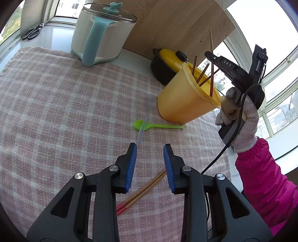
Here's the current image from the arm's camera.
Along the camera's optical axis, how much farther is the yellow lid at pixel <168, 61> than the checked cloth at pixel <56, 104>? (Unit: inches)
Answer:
6.7 in behind.
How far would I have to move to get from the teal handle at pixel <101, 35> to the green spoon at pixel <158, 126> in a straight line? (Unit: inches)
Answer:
I'd say 10.1 in.
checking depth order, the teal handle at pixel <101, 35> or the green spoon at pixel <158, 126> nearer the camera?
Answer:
The teal handle is closer to the camera.
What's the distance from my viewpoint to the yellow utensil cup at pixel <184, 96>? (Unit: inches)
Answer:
About 9.7 in.
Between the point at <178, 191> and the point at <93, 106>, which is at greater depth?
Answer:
I'd go with the point at <93, 106>.
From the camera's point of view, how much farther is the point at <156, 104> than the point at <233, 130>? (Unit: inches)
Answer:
By about 6.2 in.
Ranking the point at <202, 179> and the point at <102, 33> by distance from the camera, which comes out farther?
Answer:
The point at <102, 33> lies farther out.
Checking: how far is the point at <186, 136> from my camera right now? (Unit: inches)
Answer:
Estimated at 13.6 in.
